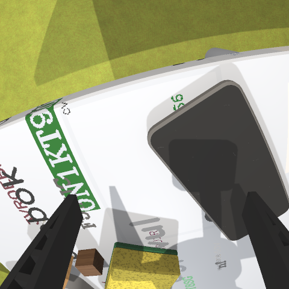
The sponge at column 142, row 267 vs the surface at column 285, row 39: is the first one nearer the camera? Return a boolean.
true
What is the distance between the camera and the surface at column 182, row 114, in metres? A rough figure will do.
Depth: 0.14 m.
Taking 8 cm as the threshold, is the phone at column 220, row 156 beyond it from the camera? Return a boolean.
true
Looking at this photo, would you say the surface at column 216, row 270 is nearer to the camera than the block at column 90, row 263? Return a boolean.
false
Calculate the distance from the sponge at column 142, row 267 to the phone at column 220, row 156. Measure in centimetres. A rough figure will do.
approx 13 cm
